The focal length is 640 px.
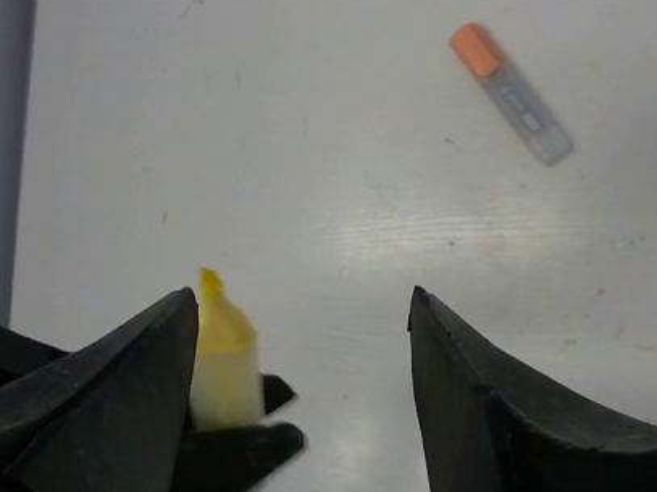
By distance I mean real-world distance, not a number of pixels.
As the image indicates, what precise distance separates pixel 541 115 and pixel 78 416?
402mm

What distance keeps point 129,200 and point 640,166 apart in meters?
0.446

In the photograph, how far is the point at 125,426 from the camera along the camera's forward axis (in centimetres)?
10.1

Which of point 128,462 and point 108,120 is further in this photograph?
point 108,120

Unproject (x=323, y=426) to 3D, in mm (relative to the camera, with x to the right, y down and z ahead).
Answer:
(-4, 140, 495)

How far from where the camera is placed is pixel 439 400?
0.113 metres

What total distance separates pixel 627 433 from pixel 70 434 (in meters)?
0.067

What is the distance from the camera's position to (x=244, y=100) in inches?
21.94

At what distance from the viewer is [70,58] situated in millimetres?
678

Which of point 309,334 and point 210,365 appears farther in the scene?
point 309,334

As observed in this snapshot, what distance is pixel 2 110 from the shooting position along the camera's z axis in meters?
0.734

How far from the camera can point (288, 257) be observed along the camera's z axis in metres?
0.523

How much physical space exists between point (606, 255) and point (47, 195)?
55.5cm

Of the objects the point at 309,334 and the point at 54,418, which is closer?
the point at 54,418

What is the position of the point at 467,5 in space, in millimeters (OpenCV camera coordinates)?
(103, -178, 465)

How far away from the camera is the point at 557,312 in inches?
16.46

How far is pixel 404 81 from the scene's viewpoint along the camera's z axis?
0.484 metres

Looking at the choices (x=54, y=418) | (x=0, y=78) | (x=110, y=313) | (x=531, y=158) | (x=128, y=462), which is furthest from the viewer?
(x=0, y=78)

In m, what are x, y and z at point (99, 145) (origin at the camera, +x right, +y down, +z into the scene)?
(-0.235, -0.103, 0.645)

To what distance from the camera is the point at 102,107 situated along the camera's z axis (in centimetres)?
64.7

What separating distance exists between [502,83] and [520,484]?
406mm

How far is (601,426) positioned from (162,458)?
0.083 metres

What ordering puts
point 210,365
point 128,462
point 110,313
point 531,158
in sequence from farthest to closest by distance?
point 110,313, point 531,158, point 210,365, point 128,462
